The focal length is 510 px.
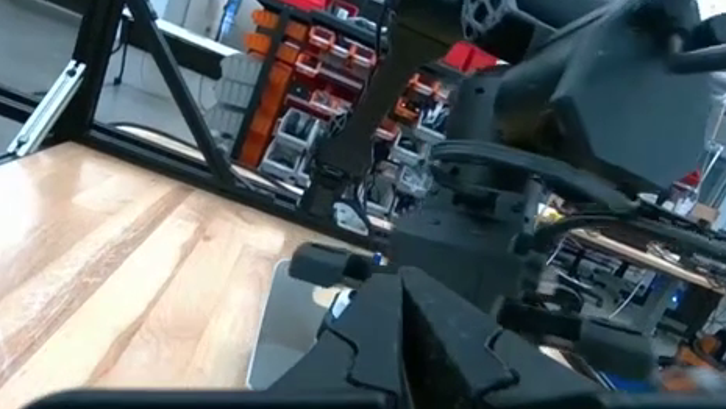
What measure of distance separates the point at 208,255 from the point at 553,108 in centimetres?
43.9

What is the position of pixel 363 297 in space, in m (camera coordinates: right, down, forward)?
(0.000, 0.016, 0.089)

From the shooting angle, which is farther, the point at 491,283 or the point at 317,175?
the point at 317,175

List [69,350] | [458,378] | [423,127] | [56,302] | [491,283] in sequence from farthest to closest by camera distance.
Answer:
1. [423,127]
2. [56,302]
3. [69,350]
4. [491,283]
5. [458,378]

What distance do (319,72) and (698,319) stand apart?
3.11 m

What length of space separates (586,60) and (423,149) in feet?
7.11

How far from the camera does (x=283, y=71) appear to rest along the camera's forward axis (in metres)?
2.52

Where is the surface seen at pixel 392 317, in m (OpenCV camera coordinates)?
(0.005, 0.018, 0.080)

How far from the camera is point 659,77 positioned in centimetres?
18.1

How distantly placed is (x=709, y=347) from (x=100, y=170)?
300.6 cm

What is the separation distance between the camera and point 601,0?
0.26m

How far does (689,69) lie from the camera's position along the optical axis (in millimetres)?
182

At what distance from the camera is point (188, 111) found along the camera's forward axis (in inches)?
27.26

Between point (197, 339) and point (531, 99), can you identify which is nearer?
point (531, 99)

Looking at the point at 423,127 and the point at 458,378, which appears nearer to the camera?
the point at 458,378

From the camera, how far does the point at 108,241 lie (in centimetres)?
48.7

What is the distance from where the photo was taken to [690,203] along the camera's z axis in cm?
378.2

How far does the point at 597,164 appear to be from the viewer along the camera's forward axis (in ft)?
0.59

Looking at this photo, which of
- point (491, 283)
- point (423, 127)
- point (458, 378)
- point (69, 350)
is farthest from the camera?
point (423, 127)

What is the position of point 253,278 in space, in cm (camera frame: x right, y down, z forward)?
(-11.7, 7.9, 53.5)

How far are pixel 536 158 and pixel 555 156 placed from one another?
0.41 inches

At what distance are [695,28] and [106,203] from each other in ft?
1.84

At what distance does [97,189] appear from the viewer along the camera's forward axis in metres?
0.58
